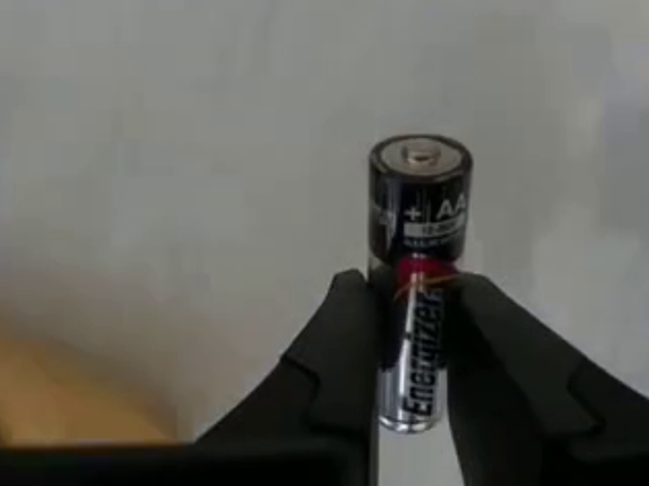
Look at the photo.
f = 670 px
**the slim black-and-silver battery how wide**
1.2 cm.

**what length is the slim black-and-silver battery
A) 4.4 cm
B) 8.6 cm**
A

